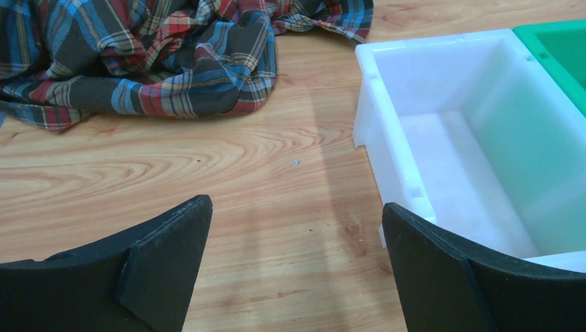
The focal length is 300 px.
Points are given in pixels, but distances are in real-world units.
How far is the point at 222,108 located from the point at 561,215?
0.26 m

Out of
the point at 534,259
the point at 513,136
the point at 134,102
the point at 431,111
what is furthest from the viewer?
the point at 431,111

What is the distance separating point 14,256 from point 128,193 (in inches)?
3.58

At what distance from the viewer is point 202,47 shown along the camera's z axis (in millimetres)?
274

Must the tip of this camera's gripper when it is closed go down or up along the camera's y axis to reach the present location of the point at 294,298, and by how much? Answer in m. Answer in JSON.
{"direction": "down", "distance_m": 0.070}

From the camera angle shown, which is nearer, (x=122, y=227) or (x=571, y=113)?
(x=571, y=113)

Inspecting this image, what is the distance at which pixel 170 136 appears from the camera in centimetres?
28.2

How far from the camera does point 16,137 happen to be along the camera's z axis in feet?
0.95

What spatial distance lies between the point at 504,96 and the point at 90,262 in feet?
0.88

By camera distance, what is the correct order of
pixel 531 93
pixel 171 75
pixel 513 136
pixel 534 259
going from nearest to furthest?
pixel 534 259 → pixel 531 93 → pixel 513 136 → pixel 171 75

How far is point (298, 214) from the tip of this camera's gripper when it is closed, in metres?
0.09

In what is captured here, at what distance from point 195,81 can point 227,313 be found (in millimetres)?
181

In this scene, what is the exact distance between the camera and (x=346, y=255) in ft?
0.71

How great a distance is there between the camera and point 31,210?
0.25 meters

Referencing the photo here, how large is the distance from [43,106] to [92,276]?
299 millimetres

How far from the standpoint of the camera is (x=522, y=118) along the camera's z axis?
0.21 metres

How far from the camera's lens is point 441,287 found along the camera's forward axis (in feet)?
0.29

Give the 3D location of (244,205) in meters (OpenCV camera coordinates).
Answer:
(-0.044, 0.029, 0.241)

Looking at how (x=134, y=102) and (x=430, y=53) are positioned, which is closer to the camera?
(x=430, y=53)

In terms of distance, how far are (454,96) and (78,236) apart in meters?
0.34

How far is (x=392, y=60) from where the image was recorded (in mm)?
222

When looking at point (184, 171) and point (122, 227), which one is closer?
point (122, 227)

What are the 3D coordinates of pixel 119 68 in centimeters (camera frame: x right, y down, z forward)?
(-16.0, -9.1, 26.5)

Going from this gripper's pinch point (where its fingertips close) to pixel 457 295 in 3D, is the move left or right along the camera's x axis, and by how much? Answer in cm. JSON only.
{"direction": "right", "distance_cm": 4.3}

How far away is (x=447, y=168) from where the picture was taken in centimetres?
24.9

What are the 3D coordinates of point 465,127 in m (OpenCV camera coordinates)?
(0.153, -0.038, 0.270)

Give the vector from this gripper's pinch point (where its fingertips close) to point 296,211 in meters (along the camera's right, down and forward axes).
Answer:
(0.000, 0.015, 0.087)
